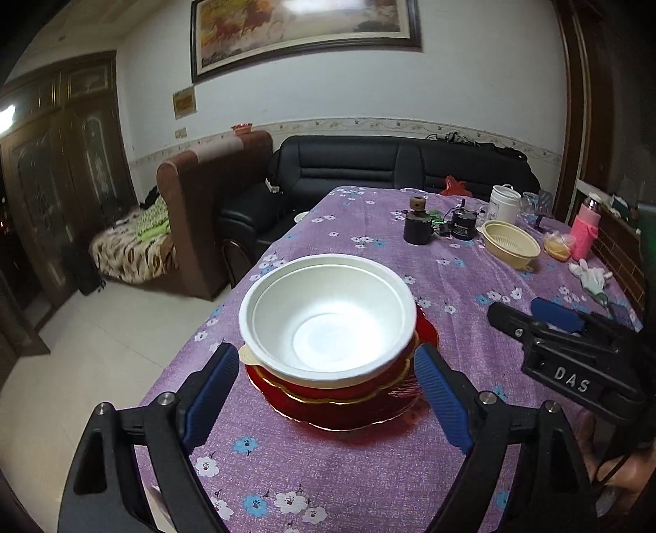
In this picture, how far from the camera is the white foam bowl located at column 328, row 324?
a: 492 mm
b: 131 mm
c: 67 mm
d: 254 mm
-> d: 254 mm
Straight-line distance, the black sofa located at column 394, row 168 to the red plate located at column 353, row 414?
a: 1548 mm
b: 1000 mm
c: 2396 mm
-> a: 1548 mm
Between the red plate located at column 353, row 414 and the purple flowered tablecloth located at column 451, row 271, how much farther out is the latter?
a: 231 mm
b: 147 mm
c: 364 mm
-> a: 231 mm
Along the viewing direction, how far away is the white tub located at column 505, row 203?
a: 242 mm
b: 119 mm
c: 1007 mm
d: 494 mm
-> d: 494 mm
What distance separates pixel column 518, row 325 from the camera?
a: 608 mm
b: 277 mm
c: 127 mm
-> c: 127 mm
Please report the distance between the lens and the black sofa located at column 394, row 168.
a: 2129 mm
b: 1451 mm
-> b: 1451 mm
